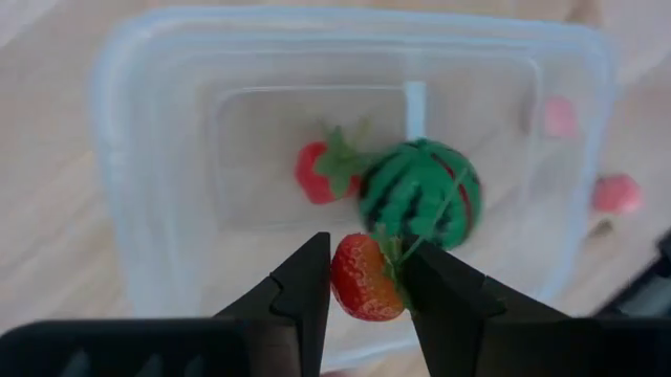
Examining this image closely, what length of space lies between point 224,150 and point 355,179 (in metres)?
0.07

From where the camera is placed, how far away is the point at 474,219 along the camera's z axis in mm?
164

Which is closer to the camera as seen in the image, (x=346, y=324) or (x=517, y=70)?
(x=517, y=70)

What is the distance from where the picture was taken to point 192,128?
0.17m

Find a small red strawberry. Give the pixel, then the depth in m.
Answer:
[364,276], 0.094 m

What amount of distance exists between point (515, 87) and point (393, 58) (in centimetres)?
8.8

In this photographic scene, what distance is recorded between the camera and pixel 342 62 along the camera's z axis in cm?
17.8

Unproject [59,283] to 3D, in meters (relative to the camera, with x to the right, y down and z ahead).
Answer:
(-0.143, 0.047, 0.172)

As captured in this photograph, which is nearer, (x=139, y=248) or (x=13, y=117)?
(x=13, y=117)

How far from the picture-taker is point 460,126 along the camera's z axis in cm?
21.2

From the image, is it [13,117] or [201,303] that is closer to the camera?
[13,117]

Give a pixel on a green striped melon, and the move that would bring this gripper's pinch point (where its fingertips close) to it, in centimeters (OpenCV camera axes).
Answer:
[419, 205], offset (2.7, -1.2, 4.5)

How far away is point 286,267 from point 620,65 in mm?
280

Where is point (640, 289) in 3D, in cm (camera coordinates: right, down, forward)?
(28.9, 9.4, 32.1)

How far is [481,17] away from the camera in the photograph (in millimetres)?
193

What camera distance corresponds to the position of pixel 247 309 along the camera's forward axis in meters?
0.06

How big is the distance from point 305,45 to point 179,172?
9.0 cm

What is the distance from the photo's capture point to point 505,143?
0.23 meters

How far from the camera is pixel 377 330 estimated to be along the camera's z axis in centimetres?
24.6
